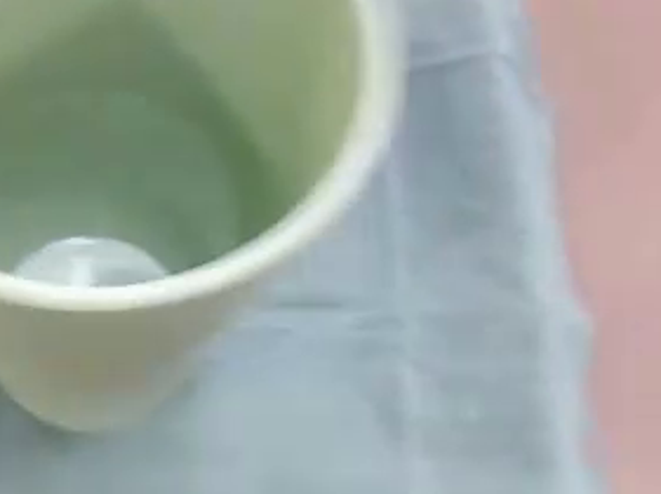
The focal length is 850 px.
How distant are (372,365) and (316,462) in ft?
0.130

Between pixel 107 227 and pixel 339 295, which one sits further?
pixel 339 295

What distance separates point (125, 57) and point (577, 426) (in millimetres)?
214

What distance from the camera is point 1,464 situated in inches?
9.52

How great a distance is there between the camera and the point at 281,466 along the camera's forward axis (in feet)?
0.871

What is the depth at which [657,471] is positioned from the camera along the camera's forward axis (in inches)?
12.15

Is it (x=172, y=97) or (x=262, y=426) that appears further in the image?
(x=262, y=426)

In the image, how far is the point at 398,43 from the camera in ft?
1.122

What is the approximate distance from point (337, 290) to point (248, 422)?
0.057 meters

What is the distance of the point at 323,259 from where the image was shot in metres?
0.299

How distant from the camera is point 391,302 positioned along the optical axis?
0.300m

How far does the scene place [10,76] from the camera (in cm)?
17.2

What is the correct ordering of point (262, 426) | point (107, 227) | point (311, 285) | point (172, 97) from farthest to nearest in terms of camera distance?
point (311, 285) → point (262, 426) → point (107, 227) → point (172, 97)

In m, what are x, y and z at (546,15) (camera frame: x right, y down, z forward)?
(0.102, -0.108, 0.383)

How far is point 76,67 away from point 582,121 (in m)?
0.249

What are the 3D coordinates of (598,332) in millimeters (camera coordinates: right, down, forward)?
(106, 33, 324)

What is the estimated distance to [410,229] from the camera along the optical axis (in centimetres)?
31.4

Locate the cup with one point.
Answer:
(104,114)
